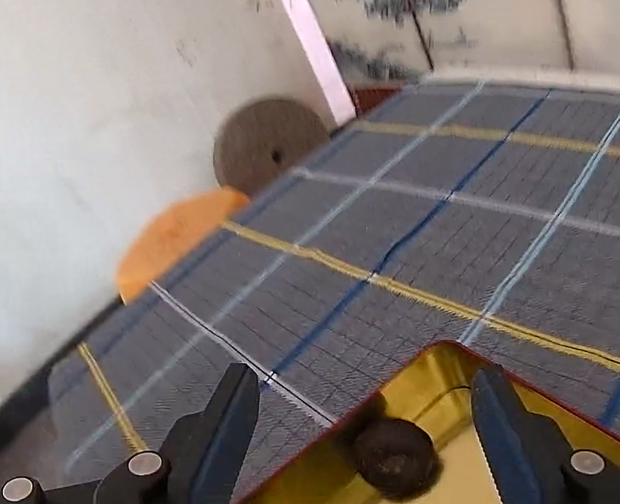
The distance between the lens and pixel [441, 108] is 53.9 cm.
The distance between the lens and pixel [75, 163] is 141.2 cm.
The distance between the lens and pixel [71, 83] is 131.8 cm.
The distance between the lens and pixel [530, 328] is 25.2 cm.
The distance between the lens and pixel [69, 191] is 143.1 cm.
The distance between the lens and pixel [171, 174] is 161.3 cm.
